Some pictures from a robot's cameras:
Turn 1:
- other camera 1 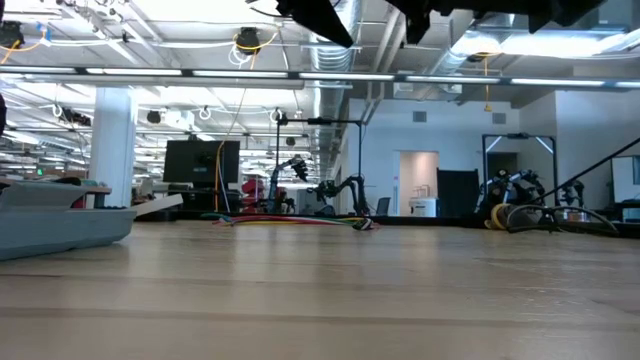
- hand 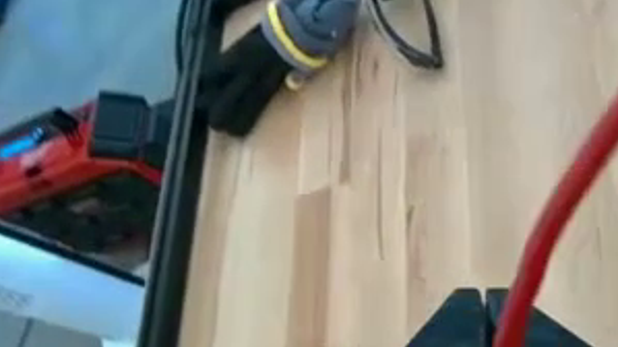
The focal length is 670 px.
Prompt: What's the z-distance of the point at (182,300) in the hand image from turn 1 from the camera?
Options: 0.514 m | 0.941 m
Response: 0.514 m

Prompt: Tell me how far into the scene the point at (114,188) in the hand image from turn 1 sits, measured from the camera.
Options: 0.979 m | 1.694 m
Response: 1.694 m

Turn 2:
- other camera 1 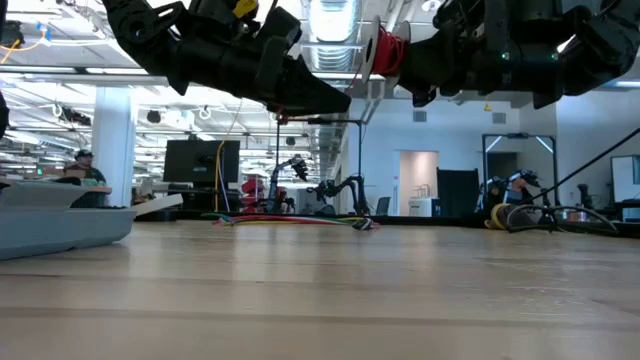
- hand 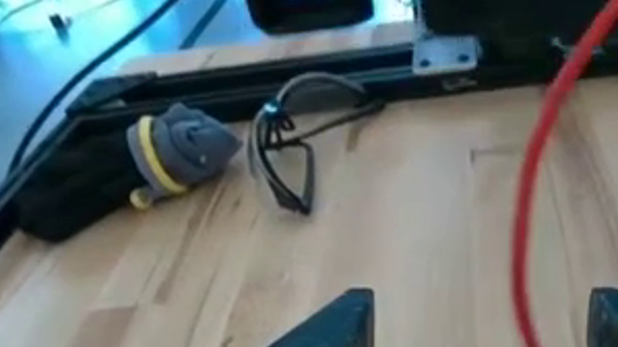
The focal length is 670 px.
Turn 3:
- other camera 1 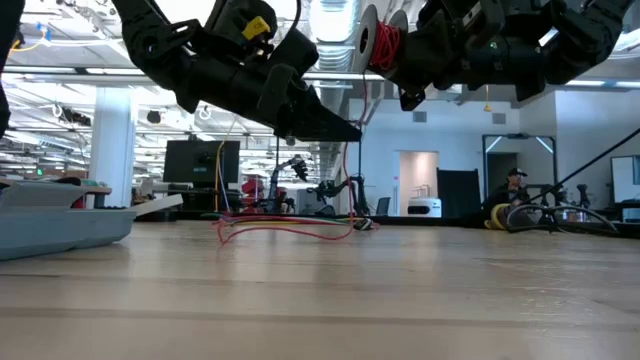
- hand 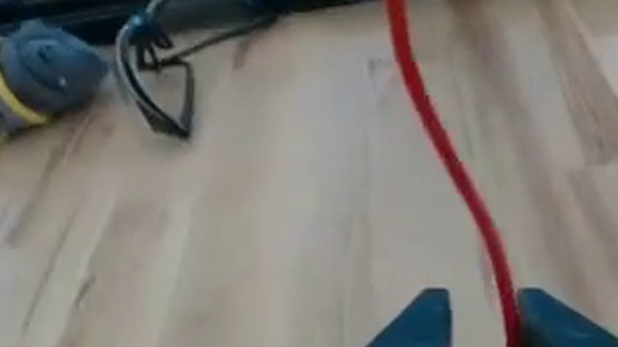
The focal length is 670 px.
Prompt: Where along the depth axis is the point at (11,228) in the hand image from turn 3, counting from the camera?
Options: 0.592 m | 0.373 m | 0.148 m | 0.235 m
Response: 0.373 m

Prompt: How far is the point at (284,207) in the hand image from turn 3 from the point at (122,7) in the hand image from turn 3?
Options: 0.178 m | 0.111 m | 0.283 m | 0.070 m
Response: 0.283 m

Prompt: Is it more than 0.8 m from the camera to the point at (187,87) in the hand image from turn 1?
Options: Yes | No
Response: No

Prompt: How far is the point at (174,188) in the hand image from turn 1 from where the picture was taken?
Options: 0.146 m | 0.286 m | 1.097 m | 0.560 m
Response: 0.560 m

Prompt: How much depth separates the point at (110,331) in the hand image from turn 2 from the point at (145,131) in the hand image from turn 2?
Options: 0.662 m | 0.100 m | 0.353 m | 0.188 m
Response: 0.100 m

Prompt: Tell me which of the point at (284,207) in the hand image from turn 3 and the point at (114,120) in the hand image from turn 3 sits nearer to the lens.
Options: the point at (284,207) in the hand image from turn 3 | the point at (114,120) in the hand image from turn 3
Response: the point at (284,207) in the hand image from turn 3

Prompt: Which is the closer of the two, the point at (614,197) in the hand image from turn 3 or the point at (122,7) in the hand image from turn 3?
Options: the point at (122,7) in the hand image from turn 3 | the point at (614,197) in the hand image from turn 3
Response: the point at (614,197) in the hand image from turn 3

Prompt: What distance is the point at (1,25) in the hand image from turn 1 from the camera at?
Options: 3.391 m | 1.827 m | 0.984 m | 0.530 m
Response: 3.391 m

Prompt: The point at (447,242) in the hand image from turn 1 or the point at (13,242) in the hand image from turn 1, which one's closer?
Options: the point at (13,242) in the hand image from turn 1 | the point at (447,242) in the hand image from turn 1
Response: the point at (447,242) in the hand image from turn 1

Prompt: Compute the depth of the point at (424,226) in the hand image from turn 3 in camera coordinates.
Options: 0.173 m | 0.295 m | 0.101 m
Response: 0.295 m

